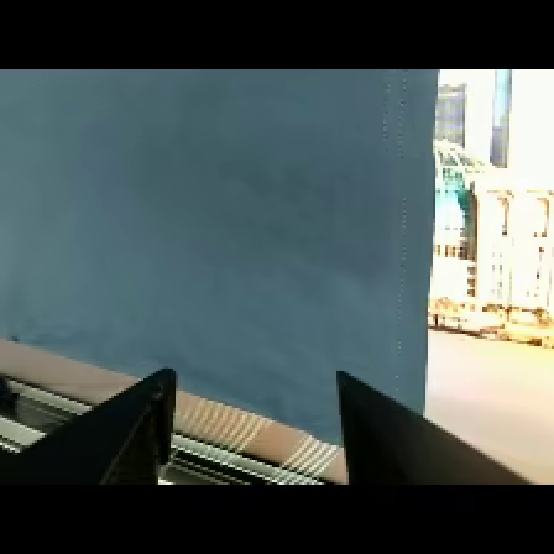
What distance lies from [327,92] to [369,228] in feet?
0.206

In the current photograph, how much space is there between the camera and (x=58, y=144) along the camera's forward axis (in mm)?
340

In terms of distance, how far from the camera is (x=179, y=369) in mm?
370

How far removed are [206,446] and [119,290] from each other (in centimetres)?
12.4

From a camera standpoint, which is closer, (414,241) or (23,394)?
(414,241)

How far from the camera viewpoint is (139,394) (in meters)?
0.142

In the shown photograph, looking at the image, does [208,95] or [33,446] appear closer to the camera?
[33,446]

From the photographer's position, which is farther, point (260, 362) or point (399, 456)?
point (260, 362)

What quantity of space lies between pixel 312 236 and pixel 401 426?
0.166 m

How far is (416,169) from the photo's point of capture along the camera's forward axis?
0.788 feet

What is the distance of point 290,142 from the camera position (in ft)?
0.861

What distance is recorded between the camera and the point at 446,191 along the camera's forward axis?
23.9cm

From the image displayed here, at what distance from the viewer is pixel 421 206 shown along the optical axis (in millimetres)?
246

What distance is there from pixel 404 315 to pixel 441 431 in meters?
0.157

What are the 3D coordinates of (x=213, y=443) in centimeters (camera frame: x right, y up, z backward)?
(-1.8, -9.4, -39.3)

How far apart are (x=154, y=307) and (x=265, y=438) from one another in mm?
110

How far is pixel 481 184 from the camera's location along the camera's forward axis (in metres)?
0.231

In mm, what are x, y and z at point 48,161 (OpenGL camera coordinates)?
(-119, 90, -350)

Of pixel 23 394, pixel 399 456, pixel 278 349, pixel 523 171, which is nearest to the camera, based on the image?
pixel 399 456

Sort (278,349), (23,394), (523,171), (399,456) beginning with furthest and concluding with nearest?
1. (23,394)
2. (278,349)
3. (523,171)
4. (399,456)

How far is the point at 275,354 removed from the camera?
0.324 meters

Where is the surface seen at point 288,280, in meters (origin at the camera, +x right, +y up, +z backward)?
(0.025, 0.014, -0.298)

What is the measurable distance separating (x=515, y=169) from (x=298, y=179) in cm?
9.3
